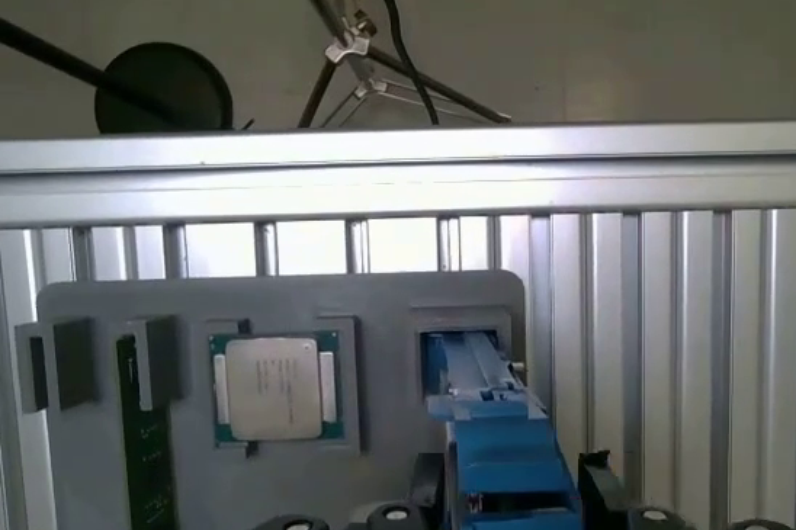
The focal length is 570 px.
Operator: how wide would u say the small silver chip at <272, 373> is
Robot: 3.8 cm.
